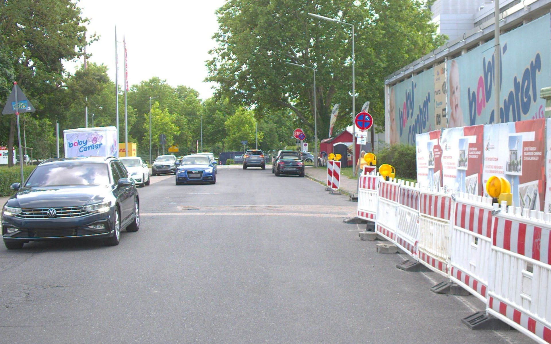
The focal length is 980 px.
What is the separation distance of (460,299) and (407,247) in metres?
4.39

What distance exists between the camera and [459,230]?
1099 centimetres

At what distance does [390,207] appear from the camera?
1689 centimetres

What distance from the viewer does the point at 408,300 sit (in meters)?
10.5

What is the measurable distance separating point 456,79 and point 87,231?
4176 centimetres

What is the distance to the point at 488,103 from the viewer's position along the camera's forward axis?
1863 inches

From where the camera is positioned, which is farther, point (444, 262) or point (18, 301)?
point (444, 262)

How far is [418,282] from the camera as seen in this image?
1207cm

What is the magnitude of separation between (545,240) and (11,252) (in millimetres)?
10289

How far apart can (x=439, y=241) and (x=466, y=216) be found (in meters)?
1.33

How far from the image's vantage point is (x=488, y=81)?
47277 mm

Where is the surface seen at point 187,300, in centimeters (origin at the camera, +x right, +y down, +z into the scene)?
(-90, 136, 1025)

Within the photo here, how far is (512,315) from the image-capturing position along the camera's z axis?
8217 millimetres

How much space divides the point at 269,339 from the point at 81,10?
54902mm

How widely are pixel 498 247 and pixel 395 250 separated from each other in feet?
20.6

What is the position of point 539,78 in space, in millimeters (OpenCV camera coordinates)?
(10513, -3519, 38877)

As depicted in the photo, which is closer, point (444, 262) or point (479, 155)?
point (444, 262)

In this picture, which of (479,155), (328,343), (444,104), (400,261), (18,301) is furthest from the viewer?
(444,104)

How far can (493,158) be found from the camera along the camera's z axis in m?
16.8

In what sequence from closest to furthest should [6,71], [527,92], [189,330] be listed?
[189,330], [527,92], [6,71]

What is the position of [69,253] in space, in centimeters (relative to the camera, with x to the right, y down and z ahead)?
(-316, 130, 1520)

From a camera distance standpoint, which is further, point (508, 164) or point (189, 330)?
point (508, 164)

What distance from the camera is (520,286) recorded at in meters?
8.12
